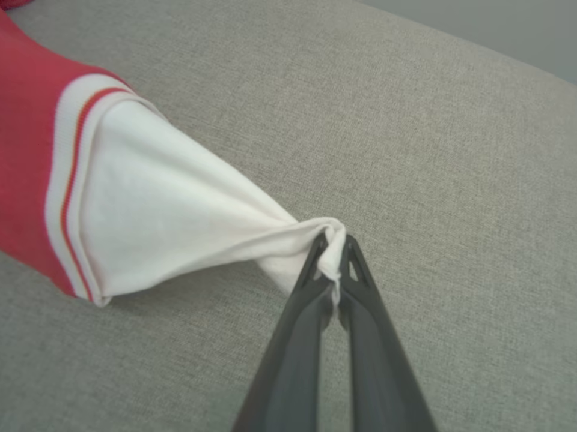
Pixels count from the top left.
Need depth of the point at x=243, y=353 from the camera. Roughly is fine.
Approx. 14cm.
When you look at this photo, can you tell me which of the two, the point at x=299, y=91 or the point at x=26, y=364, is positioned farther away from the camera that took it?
The point at x=299, y=91.
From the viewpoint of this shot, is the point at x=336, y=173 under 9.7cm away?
No.
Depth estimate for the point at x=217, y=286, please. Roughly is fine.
Approx. 16cm.
